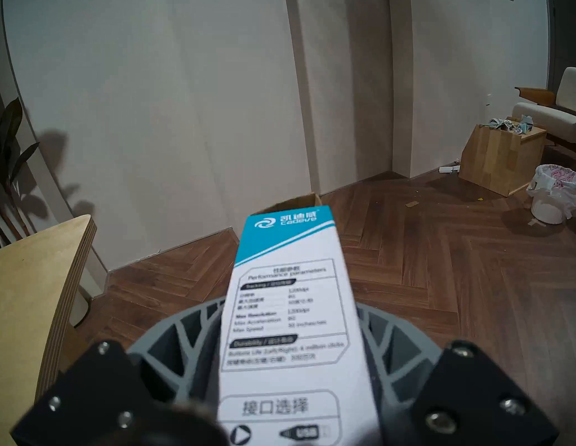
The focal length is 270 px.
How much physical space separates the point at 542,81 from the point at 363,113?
9.329ft

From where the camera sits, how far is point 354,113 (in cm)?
172.6

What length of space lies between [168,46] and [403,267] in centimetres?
149.0

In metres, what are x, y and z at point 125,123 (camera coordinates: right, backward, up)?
(-0.792, -1.243, 0.487)

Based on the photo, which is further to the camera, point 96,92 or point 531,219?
point 531,219

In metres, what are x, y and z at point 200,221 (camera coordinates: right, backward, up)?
(-0.527, -1.623, 0.008)

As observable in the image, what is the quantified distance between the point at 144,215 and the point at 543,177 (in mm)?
2123

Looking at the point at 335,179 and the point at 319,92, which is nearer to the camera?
the point at 319,92

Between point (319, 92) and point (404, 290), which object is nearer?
point (404, 290)

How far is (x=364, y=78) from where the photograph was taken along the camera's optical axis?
1.650 m

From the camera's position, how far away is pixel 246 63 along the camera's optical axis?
3.880 ft

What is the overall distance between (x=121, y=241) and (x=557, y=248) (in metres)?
2.277

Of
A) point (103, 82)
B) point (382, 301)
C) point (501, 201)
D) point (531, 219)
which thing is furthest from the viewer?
point (501, 201)

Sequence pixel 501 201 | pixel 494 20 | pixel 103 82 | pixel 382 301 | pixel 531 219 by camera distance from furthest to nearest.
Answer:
1. pixel 494 20
2. pixel 501 201
3. pixel 531 219
4. pixel 103 82
5. pixel 382 301

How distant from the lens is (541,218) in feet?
4.099

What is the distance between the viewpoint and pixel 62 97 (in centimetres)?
107.0

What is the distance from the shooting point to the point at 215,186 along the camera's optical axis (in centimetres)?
156.5

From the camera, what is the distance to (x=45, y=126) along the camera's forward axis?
1.085 m

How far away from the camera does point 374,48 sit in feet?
5.204

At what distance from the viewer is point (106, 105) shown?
3.840 ft

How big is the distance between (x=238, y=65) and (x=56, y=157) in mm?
988

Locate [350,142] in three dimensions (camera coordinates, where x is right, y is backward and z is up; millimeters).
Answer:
(426, -1810, 550)

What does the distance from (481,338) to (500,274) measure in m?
0.361
